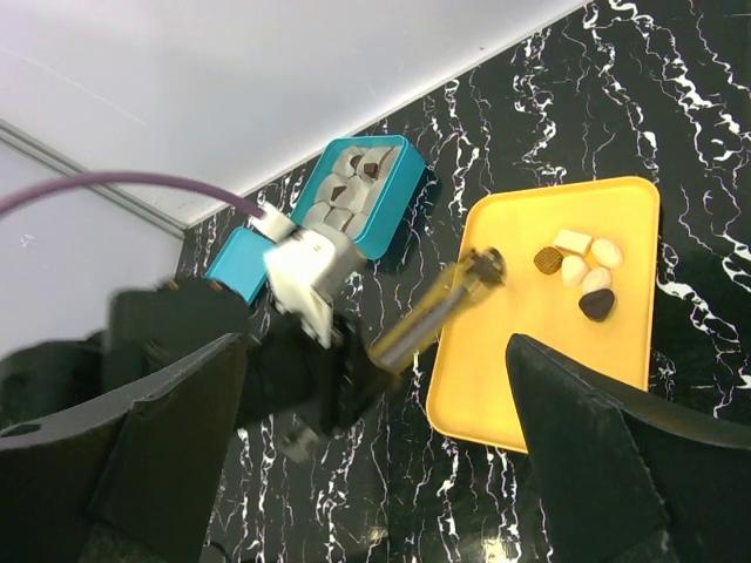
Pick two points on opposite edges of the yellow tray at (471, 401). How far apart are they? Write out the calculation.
True size ≈ 18.3 cm
Opposite edges: (477, 307), (651, 320)
Size in the image = sqrt((651 - 477)^2 + (320 - 307)^2) = 174 px
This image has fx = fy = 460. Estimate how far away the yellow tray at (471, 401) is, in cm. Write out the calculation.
Distance from the camera = focal length * true size / size in the image = 460 * 18.3 / 174 = 48.4 cm
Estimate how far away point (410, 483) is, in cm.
51.2
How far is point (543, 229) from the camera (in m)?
0.541
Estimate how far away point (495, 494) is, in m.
0.454
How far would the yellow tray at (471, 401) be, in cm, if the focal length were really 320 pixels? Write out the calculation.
Distance from the camera = focal length * true size / size in the image = 320 * 18.3 / 174 = 33.7 cm
